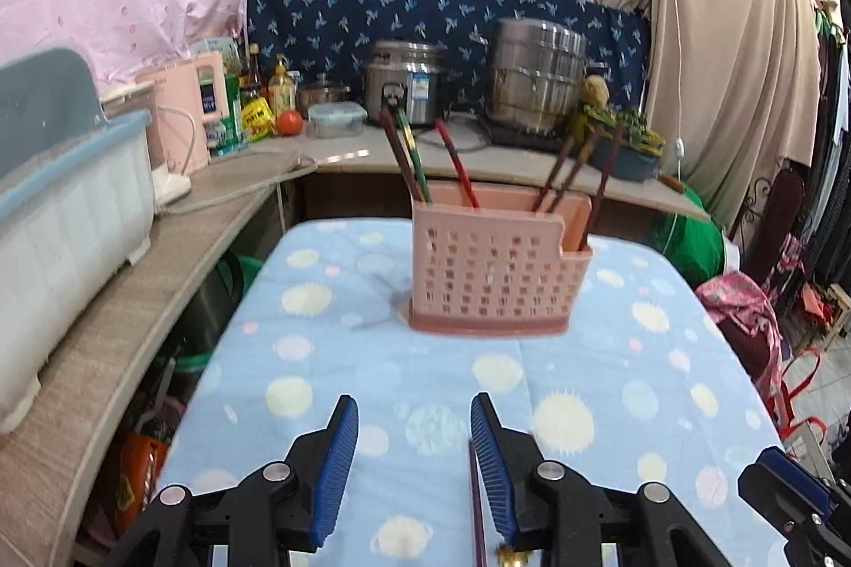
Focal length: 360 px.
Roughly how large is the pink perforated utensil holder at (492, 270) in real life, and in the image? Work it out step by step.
True size ≈ 16.0 cm
Opposite edges: (498, 335), (504, 185)
Size in pixels = √((504 - 498)² + (335 - 185)²) = 150 px
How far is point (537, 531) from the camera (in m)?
0.06
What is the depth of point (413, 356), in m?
0.36
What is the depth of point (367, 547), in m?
0.22
